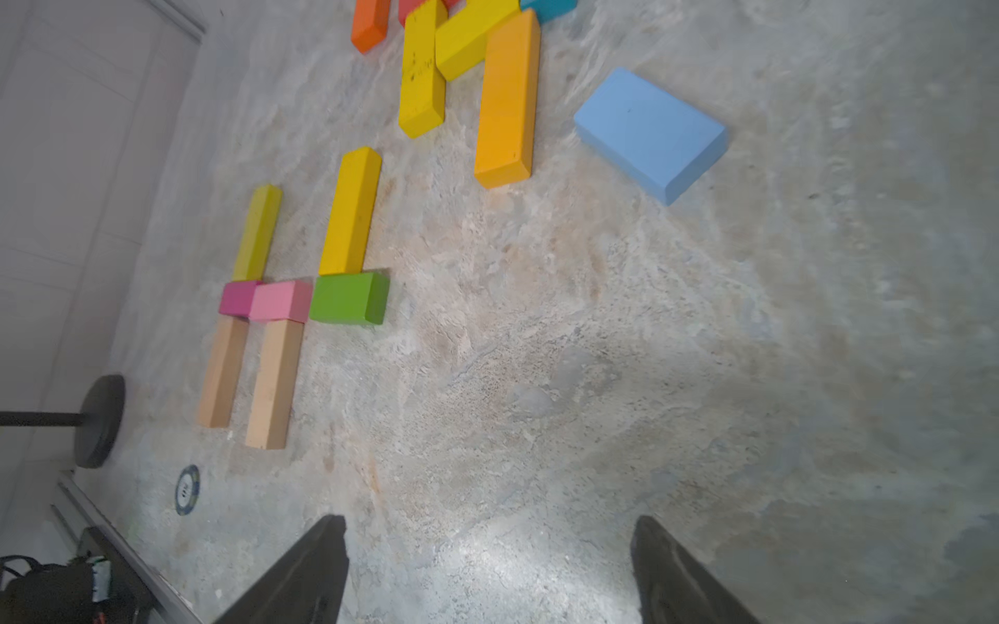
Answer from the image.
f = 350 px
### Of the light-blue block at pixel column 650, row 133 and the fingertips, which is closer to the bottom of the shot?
The fingertips.

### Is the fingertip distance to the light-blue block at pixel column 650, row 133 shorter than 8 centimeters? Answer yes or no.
No.

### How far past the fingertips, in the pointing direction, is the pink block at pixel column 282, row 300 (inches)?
Approximately 7 inches.

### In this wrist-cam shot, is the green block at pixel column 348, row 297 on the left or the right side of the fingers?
Left.

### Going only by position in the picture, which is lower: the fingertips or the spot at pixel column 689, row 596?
The spot at pixel column 689, row 596.

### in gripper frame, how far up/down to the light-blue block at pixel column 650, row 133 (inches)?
Up 4 inches.

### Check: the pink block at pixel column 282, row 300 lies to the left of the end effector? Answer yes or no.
Yes.

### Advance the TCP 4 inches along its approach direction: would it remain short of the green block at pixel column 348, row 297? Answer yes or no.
Yes.

